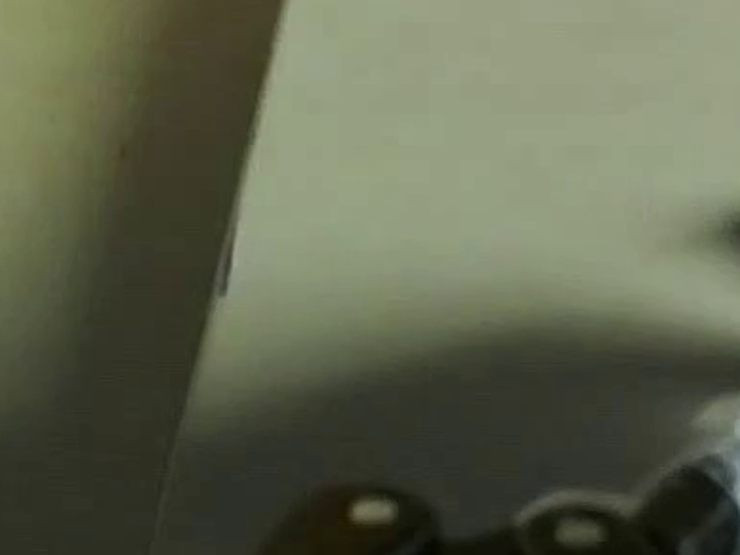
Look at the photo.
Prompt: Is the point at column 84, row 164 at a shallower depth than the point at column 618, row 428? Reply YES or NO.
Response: NO

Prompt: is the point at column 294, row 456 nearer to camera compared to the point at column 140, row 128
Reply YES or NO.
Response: YES

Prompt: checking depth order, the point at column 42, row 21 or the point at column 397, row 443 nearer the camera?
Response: point at column 397, row 443

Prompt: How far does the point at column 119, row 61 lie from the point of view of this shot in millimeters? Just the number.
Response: 278

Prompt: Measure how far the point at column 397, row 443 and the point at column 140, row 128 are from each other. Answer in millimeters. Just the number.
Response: 109

